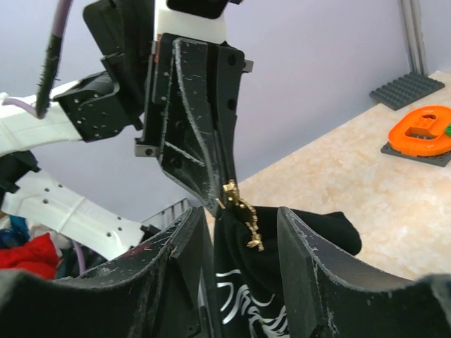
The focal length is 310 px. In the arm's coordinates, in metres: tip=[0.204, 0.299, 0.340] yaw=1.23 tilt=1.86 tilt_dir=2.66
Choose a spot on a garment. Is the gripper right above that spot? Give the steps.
Garment: at (247, 267)
Where the gripper would land: (270, 267)
Error right in the picture ≈ -0.013 m
Error up in the picture ≈ 0.003 m
Picture right, in the arm's axes = (cos(yaw), sin(yaw)) = (cos(1.23), sin(1.23)) = (0.334, 0.942)
Picture up, in the arm's axes = (-sin(yaw), cos(yaw)) = (-0.942, 0.334)
Move = error right · picture right + error up · picture up = -0.013 · (0.334, 0.942) + 0.003 · (-0.942, 0.334) = (-0.007, -0.011) m
Goal = tip + move = (0.204, 0.299) + (-0.007, -0.011) = (0.197, 0.288) m
Distance to move = √((-0.007)² + (-0.011)²) = 0.013 m
Lined up (within 0.02 m)? 0.013 < 0.02, so yes
